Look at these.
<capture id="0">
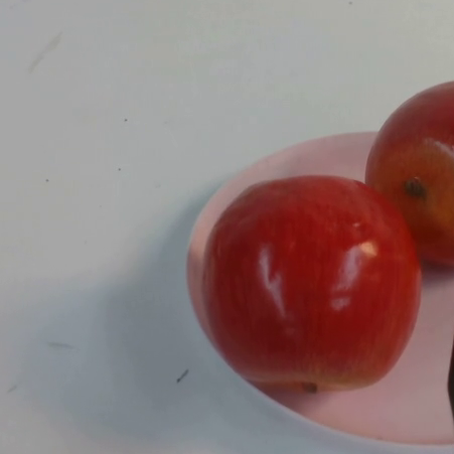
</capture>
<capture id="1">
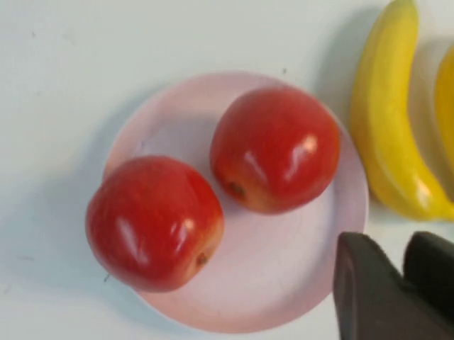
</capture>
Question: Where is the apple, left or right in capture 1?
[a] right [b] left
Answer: b

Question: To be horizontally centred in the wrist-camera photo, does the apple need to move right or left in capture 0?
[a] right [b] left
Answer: b

